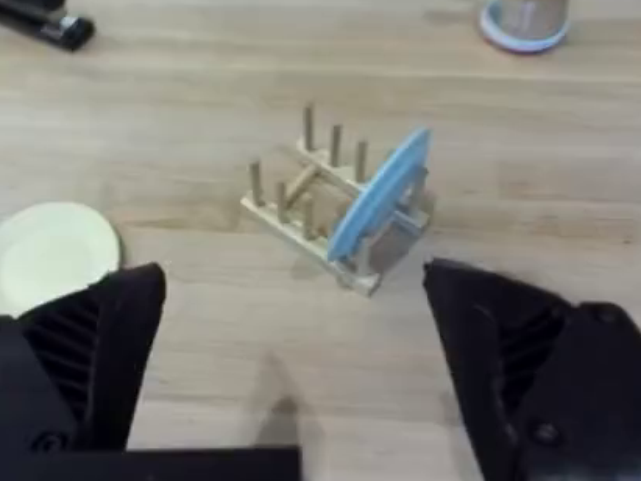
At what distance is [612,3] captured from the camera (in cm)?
59.6

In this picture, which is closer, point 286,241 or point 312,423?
point 312,423

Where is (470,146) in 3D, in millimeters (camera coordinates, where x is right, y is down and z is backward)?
(129, -82, -502)

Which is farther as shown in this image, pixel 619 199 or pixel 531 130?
pixel 531 130

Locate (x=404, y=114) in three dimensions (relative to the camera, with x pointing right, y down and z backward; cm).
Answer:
(7.6, -11.4, -52.0)

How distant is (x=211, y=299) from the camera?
429 millimetres

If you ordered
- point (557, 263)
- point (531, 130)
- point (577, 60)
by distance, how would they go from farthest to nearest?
point (577, 60)
point (531, 130)
point (557, 263)

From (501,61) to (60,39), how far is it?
433mm

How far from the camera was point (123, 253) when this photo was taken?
1.470 ft

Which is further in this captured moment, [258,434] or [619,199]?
[619,199]

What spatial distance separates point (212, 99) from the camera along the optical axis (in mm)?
530

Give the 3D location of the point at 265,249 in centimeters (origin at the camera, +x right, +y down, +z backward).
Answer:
(-4.4, 0.7, -45.0)

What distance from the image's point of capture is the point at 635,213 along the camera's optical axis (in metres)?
0.468

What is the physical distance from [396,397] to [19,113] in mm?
424

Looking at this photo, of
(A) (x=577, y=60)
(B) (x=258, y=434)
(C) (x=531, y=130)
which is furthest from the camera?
(A) (x=577, y=60)

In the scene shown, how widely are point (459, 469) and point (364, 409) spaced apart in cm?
7.0

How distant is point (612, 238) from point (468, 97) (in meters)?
0.175

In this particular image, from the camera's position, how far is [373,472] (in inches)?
14.65

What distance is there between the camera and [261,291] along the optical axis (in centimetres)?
43.3

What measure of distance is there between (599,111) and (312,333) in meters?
0.331

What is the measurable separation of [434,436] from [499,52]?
0.372m

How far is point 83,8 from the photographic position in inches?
23.46

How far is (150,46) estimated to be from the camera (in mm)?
566
